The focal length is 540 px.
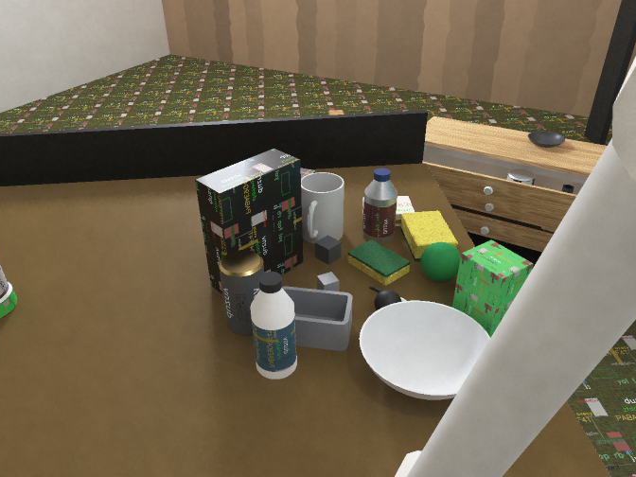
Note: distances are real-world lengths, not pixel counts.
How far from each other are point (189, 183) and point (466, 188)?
970mm

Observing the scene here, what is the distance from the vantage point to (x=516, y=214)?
6.026 ft

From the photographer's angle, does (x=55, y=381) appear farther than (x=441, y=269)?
No

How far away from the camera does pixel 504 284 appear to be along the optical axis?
2.420 ft

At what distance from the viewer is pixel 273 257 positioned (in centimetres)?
92.2

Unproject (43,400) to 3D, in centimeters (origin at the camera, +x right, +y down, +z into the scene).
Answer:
(-38.1, 22.5, 72.0)

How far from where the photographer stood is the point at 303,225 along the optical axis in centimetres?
103.9

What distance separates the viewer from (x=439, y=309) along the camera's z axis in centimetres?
81.1

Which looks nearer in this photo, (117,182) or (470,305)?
(470,305)

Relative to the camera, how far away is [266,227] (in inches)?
34.58

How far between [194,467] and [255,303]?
21.2 centimetres

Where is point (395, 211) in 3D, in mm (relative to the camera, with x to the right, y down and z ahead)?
(143, -50, 1015)

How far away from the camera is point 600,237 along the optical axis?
0.255 metres

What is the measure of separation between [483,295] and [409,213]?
0.323 metres

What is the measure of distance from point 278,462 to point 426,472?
0.927 ft

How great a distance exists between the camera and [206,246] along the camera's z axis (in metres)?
0.881

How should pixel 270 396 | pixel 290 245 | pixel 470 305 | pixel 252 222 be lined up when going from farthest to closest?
pixel 290 245 → pixel 252 222 → pixel 470 305 → pixel 270 396
